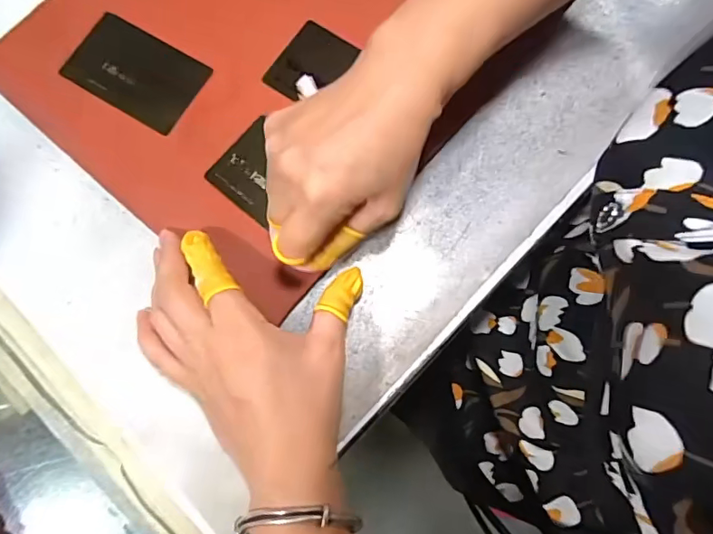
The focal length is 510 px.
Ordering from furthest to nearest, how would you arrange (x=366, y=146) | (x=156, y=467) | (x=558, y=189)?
(x=558, y=189), (x=156, y=467), (x=366, y=146)

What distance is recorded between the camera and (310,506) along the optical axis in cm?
23.2

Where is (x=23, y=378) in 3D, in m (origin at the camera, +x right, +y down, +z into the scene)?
(-0.189, 0.063, 0.287)

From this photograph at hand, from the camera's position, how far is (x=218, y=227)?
11.73 inches

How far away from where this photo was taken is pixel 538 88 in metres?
0.328

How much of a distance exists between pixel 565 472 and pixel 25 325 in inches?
13.42

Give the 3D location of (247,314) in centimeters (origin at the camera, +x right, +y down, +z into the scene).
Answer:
(-5.4, 2.3, 25.1)

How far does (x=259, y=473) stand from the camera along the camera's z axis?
240mm

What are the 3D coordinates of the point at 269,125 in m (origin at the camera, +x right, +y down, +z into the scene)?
(-0.045, -0.073, 0.260)

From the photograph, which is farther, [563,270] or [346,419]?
[563,270]

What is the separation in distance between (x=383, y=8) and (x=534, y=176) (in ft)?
0.477

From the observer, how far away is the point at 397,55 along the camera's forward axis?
9.72 inches

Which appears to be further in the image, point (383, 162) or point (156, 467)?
point (156, 467)

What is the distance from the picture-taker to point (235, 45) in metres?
0.334

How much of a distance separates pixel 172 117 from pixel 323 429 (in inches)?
8.14

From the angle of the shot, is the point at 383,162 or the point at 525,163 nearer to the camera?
the point at 383,162

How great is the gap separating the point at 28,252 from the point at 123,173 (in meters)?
0.075

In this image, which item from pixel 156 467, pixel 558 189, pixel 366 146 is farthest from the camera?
pixel 558 189

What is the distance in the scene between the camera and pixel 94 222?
1.009 feet

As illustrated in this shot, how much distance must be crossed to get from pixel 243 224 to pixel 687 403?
0.227m

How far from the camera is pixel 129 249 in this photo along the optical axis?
11.95 inches

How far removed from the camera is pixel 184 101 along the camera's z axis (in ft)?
1.031

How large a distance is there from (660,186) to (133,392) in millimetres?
273
